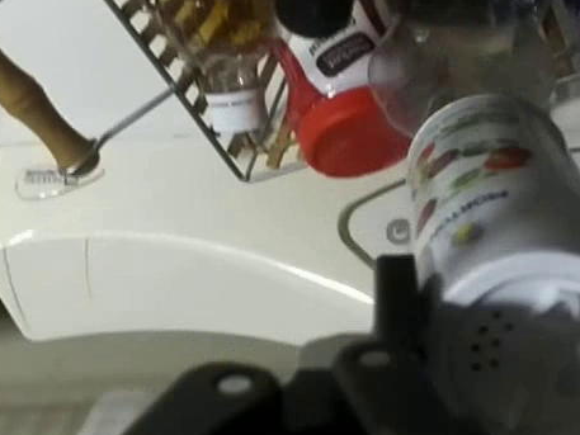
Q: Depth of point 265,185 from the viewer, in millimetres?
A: 625
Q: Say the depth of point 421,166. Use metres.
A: 0.207
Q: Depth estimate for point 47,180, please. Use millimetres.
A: 659
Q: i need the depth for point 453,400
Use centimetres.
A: 15.5
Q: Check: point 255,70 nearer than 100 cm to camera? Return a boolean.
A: True
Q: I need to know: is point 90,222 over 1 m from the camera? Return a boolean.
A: False
